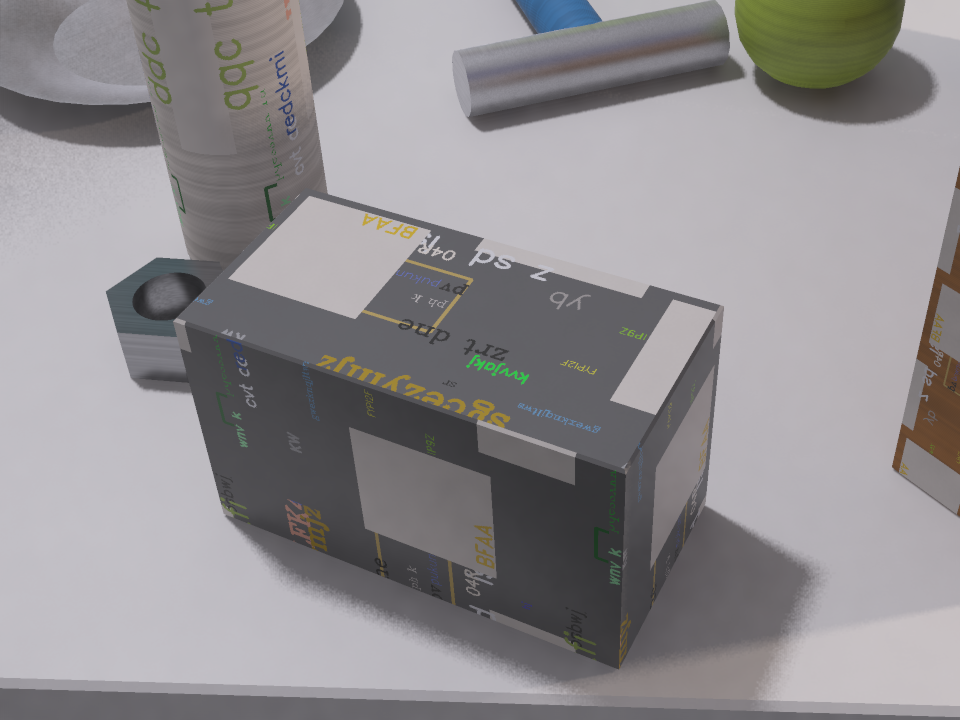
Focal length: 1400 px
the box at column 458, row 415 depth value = 33.1 centimetres
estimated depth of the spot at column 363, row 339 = 35.2 centimetres
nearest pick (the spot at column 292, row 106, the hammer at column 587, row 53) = the spot at column 292, row 106
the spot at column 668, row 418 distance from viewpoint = 33.6 centimetres
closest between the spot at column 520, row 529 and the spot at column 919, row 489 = the spot at column 520, row 529
